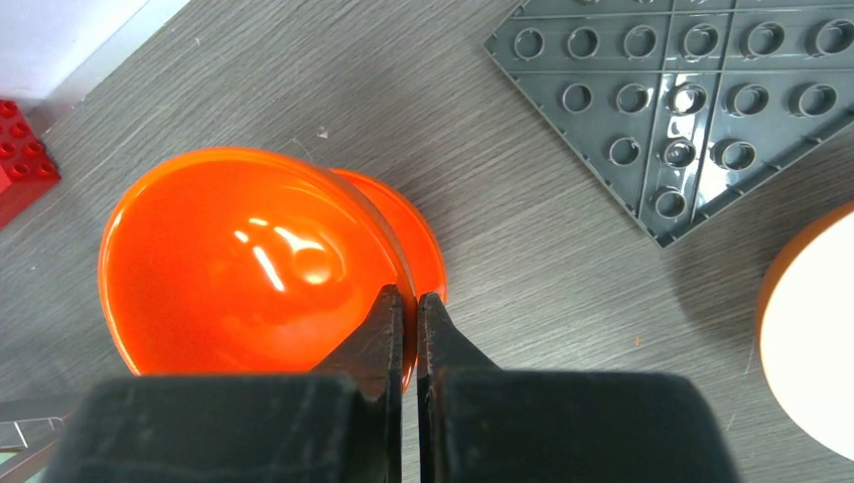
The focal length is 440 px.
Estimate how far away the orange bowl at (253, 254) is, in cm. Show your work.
True span: about 13.4 cm
Edges: (99, 261), (440, 261)
Span in the image = 440 - 99 = 341 px
Distance = focal length * true span / span in the image = 440 * 13.4 / 341 = 17.3 cm
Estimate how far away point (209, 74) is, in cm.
26.4
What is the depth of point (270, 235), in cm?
16.2
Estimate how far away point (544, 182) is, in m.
0.230
